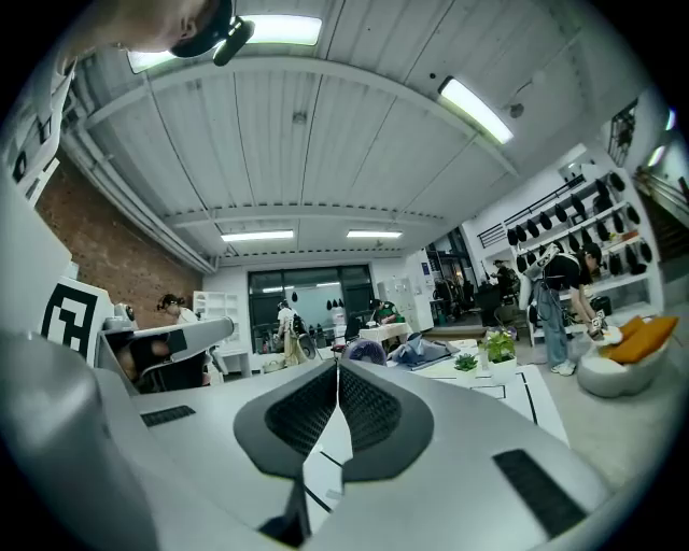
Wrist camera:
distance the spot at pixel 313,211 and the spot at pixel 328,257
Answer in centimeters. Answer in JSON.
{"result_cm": 202.5}
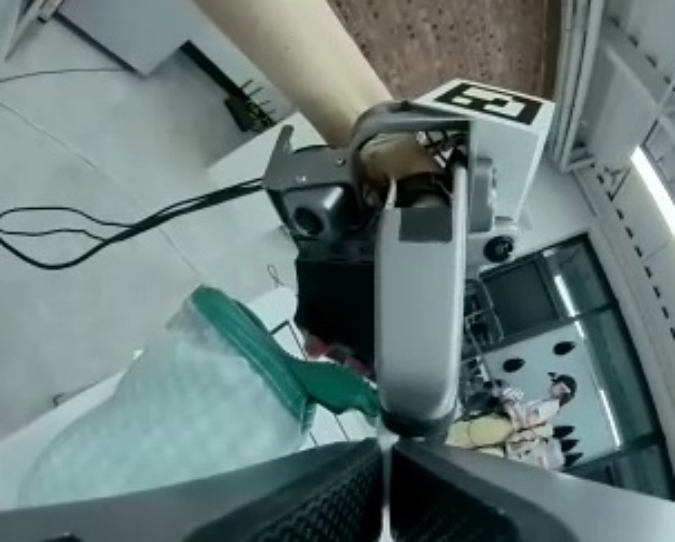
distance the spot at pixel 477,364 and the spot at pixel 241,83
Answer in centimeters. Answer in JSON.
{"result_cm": 377.8}
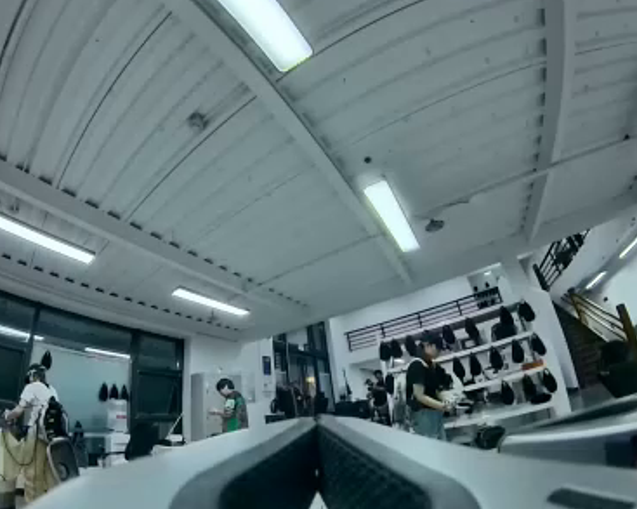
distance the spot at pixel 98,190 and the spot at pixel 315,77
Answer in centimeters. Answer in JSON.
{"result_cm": 202.8}
